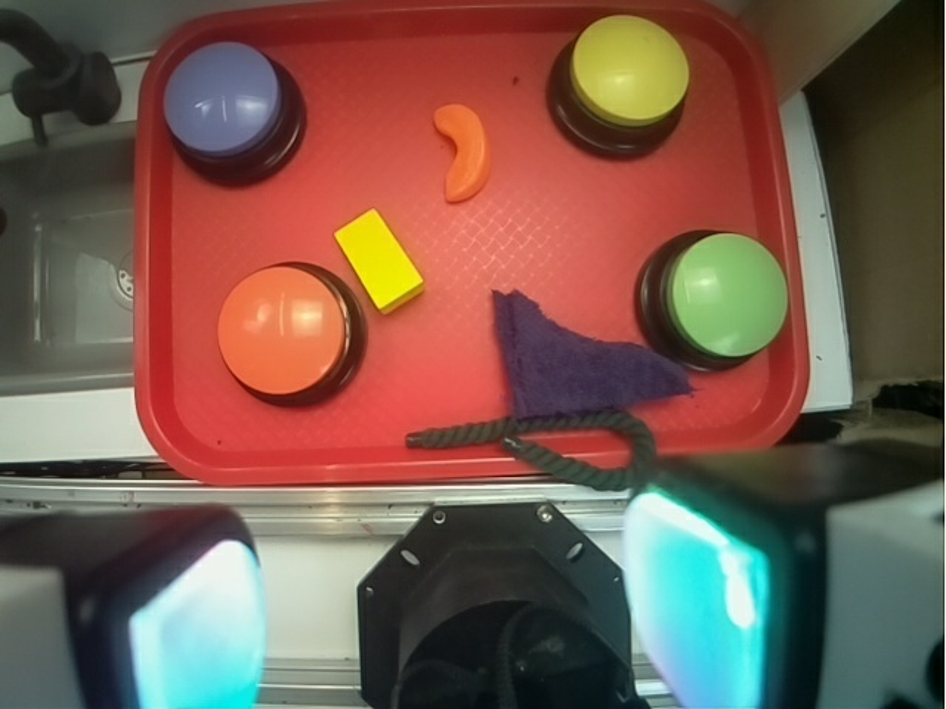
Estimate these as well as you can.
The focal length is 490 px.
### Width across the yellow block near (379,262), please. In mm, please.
32 millimeters.

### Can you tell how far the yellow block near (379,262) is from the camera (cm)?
29.7 centimeters.

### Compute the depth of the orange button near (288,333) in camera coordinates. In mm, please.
282 millimeters.

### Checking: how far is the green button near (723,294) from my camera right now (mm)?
276 millimeters.

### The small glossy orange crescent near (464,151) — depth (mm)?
303 millimeters.

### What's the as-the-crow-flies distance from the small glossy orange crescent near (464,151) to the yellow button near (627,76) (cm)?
10.6 centimeters.

